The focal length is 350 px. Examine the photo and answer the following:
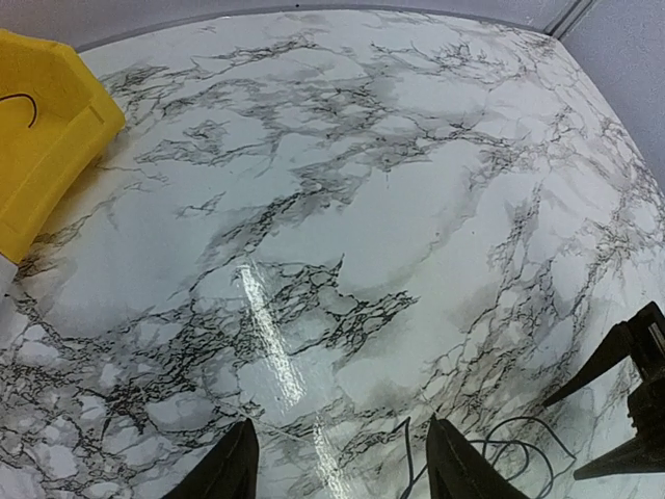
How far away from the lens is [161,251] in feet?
0.66

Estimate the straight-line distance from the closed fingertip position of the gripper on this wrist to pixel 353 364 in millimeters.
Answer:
115

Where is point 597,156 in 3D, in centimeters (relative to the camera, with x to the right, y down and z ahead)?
(35.0, -13.5, 37.2)

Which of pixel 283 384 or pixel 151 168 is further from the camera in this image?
pixel 151 168

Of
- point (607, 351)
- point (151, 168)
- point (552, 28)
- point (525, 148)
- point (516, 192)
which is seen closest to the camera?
point (607, 351)

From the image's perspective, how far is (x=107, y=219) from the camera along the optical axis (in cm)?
19.7

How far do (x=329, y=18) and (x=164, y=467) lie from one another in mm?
421

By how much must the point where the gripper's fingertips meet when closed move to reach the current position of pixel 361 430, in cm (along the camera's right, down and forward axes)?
(1.2, 5.2, 10.1)

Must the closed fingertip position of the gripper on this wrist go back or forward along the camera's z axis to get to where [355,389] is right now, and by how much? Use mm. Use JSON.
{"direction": "forward", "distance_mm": 109}

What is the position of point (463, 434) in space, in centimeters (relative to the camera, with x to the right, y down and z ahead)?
(8.5, 12.0, 20.7)

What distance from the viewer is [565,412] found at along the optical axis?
0.23m

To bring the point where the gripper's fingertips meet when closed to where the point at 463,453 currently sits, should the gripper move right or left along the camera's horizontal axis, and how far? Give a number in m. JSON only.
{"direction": "right", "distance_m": 0.028}

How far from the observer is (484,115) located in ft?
1.06

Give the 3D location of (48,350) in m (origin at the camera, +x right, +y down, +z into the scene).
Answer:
(-0.180, 0.058, 0.160)

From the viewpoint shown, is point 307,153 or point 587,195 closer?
point 307,153

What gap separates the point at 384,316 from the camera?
8.77 inches

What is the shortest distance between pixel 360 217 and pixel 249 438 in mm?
178

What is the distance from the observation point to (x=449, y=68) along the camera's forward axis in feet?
1.11

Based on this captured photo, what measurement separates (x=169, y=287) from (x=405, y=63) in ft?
0.99

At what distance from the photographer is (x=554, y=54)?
1.488ft

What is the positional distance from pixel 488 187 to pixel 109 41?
389 mm

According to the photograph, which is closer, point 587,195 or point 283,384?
point 283,384

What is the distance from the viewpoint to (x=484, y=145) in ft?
1.00

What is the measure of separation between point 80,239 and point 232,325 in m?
0.12

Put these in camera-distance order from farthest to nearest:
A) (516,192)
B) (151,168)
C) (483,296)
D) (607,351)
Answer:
(516,192), (483,296), (151,168), (607,351)

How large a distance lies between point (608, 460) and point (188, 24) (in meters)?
0.51

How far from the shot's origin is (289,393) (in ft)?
0.63
